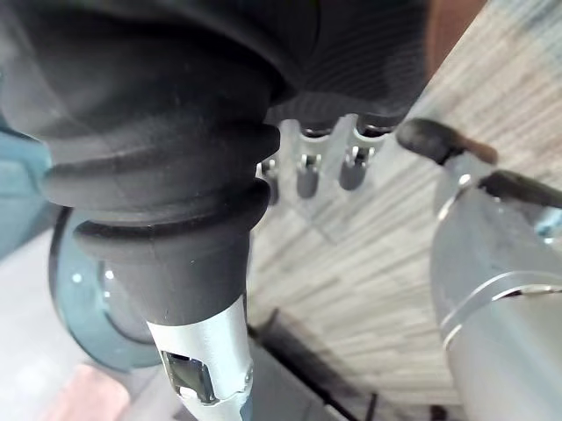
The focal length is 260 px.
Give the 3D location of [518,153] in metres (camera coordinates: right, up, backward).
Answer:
(0.474, 0.131, -0.511)

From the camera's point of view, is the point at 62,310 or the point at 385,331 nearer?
the point at 62,310

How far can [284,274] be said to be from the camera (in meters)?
1.129

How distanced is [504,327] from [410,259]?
624mm

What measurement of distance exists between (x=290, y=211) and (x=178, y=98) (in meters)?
0.852

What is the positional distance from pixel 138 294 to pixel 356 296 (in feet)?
3.334

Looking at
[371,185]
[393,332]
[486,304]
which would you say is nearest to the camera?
[486,304]

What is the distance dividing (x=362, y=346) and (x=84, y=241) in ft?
4.231

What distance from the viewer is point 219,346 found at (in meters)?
0.075

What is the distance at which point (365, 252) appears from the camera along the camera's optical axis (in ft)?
2.768

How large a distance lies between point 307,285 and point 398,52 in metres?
1.074

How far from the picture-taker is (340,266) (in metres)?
0.935

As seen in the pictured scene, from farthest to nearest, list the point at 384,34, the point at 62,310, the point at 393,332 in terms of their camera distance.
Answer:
the point at 393,332 > the point at 62,310 > the point at 384,34

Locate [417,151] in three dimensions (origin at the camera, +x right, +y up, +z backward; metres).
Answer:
(0.314, 0.154, -0.583)

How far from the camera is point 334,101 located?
0.085 metres

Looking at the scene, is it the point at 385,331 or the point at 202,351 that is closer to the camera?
the point at 202,351

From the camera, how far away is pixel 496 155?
0.529m

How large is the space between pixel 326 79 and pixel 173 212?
53 mm

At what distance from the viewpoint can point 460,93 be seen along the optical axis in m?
0.500

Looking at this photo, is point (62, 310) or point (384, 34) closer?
point (384, 34)

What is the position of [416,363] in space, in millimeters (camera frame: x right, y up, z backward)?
(549, -551, -1025)

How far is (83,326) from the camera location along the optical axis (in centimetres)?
37.4

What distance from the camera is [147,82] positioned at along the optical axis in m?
0.041
